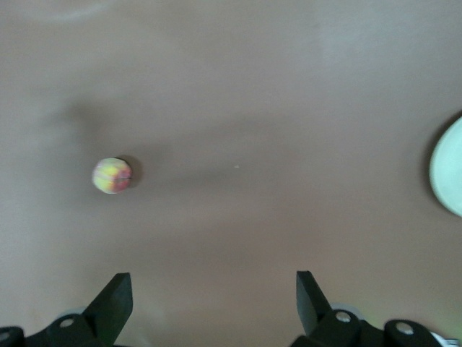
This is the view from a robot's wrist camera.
Operator: Is the green plate or is the peach the farther one from the camera?
A. the green plate
B. the peach
Robot: B
Operator: The peach width?
A. 4 centimeters
B. 8 centimeters
C. 2 centimeters
Robot: B
